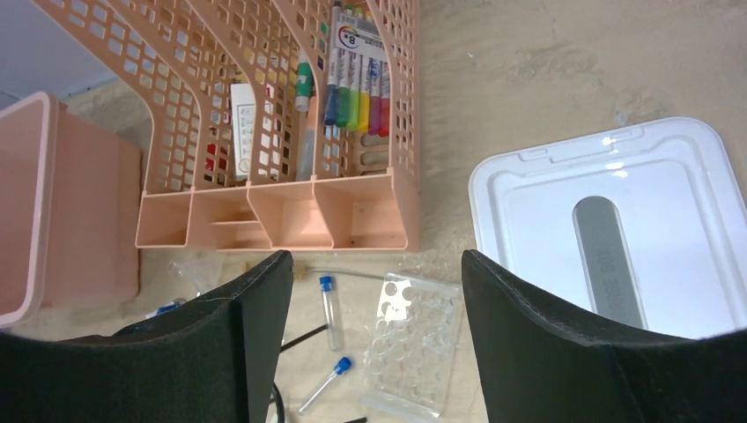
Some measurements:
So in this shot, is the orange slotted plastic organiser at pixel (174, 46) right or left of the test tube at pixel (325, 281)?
left
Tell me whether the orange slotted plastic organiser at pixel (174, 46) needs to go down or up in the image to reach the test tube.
down
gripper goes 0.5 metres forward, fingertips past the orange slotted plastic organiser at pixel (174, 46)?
yes
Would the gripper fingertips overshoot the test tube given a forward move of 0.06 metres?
no
